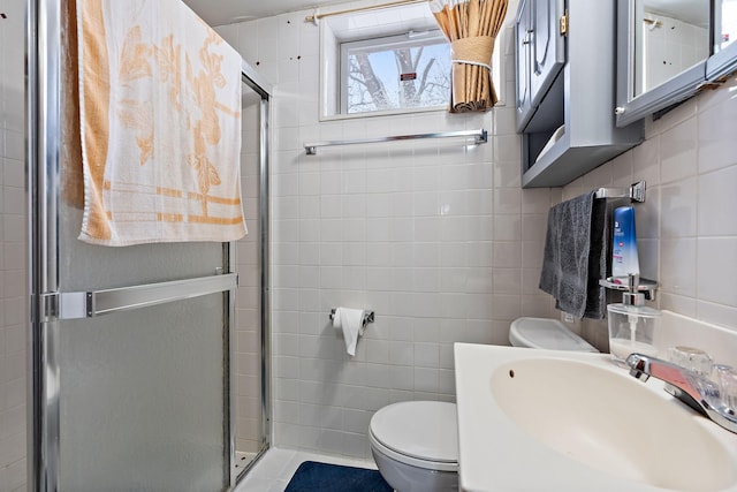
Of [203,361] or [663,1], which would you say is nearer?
[663,1]

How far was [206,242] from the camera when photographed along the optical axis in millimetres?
1317

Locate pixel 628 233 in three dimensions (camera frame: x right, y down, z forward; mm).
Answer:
(601, -29, 812)

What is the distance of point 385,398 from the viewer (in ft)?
5.34

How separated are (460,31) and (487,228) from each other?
821mm

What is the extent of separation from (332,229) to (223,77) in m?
0.75

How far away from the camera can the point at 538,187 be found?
149 cm

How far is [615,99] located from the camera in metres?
0.82

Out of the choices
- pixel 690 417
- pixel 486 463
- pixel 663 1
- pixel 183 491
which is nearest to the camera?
pixel 486 463

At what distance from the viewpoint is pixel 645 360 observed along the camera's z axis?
1.82ft

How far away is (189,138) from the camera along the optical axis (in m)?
1.12

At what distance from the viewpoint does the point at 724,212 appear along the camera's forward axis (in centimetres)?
60

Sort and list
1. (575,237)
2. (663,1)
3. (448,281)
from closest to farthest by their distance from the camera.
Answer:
1. (663,1)
2. (575,237)
3. (448,281)

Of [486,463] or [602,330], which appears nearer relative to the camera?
[486,463]

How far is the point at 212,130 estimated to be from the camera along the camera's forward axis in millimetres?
1231

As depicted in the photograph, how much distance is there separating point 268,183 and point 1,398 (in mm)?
1252

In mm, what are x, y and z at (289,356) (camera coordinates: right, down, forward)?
(-389, 546, 1731)

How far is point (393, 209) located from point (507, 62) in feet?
2.61

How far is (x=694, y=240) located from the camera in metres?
0.67

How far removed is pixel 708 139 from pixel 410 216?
105 centimetres

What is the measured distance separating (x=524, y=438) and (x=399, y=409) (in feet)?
3.41

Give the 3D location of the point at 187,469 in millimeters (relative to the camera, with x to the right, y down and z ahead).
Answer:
(-633, 779, 1224)

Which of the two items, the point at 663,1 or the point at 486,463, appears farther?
the point at 663,1
